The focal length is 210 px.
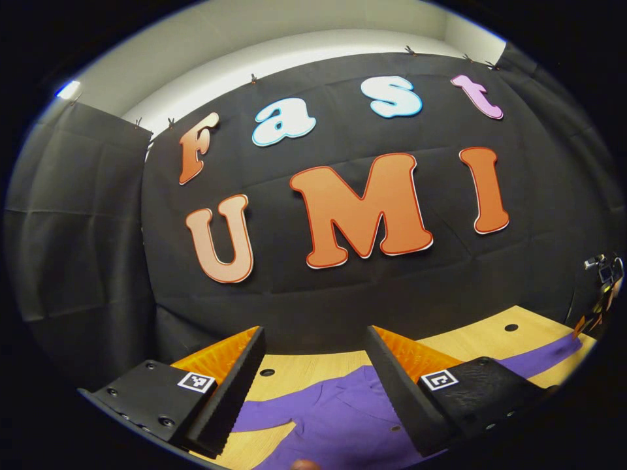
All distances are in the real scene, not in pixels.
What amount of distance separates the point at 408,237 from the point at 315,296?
0.360 m

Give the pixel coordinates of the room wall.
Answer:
(289, 39)

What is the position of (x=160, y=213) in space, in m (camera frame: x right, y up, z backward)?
(-0.722, 0.118, -0.790)

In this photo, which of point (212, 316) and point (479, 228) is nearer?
point (479, 228)

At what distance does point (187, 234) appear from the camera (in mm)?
765

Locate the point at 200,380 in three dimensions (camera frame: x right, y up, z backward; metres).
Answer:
(-0.051, -0.074, -0.061)

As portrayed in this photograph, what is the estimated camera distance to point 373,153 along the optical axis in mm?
570

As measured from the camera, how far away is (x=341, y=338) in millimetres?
671

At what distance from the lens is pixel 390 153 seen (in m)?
0.553

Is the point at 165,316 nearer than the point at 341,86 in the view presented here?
No

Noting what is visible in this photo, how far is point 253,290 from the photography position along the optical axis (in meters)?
0.700

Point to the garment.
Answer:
(341, 418)

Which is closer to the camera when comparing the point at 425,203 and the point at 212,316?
the point at 425,203

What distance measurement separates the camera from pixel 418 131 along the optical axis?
1.721ft

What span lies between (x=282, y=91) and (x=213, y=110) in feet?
1.178

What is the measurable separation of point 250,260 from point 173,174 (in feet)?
2.099

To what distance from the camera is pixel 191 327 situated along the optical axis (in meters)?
0.793

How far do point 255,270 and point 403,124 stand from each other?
0.743m

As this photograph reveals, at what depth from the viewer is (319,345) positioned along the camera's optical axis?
0.693m
